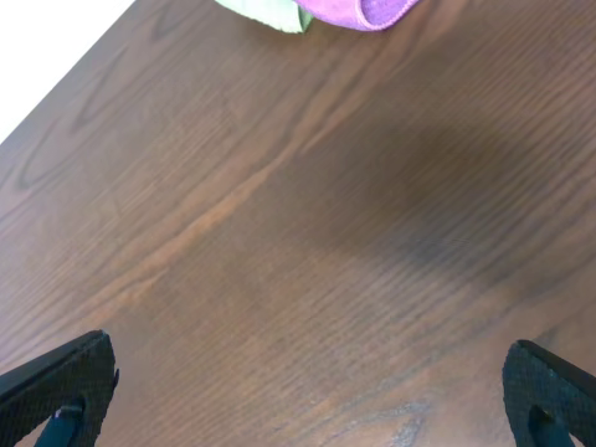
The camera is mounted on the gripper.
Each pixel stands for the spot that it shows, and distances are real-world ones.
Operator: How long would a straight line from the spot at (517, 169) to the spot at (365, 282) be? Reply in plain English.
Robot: Around 10.6 centimetres, point to point.
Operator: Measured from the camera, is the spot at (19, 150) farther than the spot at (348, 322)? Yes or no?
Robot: Yes
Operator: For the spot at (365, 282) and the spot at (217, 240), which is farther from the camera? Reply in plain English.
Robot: The spot at (217, 240), by depth.
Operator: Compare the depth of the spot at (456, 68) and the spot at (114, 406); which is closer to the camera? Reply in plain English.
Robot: The spot at (456, 68) is closer.
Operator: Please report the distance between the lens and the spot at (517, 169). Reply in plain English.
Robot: Roughly 21.9 centimetres from the viewpoint.
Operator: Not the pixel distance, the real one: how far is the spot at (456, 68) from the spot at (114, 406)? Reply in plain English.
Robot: 34.1 centimetres or so.
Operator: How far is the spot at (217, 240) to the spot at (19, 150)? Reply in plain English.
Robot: About 36.5 centimetres apart.
